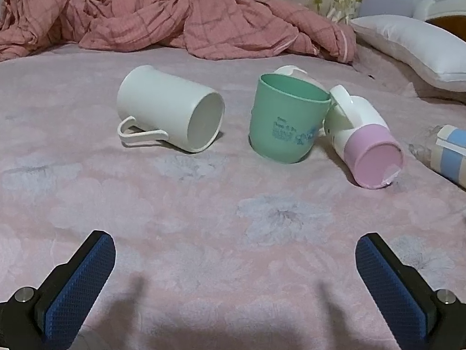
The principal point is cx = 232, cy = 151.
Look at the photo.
[request] What is the position of the green cup expressed in the camera frame? Axes: x right, y down, z forward. Answer in inches.
[reply] [2.3, -1.4, 11.8]
